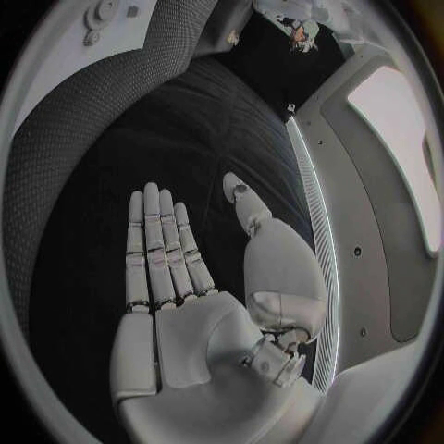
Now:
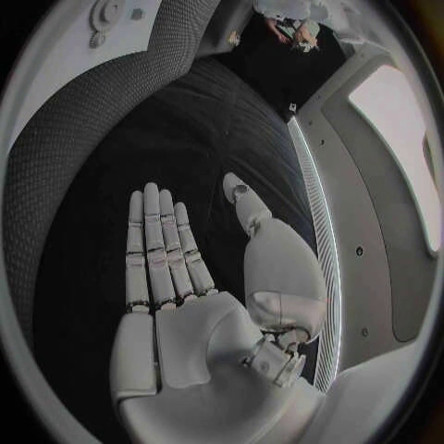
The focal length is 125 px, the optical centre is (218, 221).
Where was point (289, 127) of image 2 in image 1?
[288, 127]
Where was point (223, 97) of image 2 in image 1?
[222, 97]
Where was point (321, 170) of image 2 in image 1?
[319, 171]
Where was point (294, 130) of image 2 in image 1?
[293, 131]
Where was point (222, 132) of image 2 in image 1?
[220, 132]
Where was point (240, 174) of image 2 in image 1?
[239, 174]
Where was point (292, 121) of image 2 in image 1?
[291, 121]
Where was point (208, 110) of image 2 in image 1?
[207, 110]
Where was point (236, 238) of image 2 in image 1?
[236, 238]
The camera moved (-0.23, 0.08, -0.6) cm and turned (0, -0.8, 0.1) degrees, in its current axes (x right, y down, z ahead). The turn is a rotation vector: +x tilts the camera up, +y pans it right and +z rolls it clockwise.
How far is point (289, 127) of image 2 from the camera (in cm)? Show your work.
In image 1: (288, 127)
Lens distortion: too large to triangulate
Estimated depth ≈ 228.1 cm
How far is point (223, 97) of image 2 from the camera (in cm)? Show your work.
In image 1: (222, 97)
Lens distortion: small
Corrected for the turn = (222, 97) rotated by (0, 0.8, -0.1) degrees = (224, 97)
Shift in x = 224 − 223 = 1 px, too small to triangulate
Estimated depth ≈ 122.9 cm
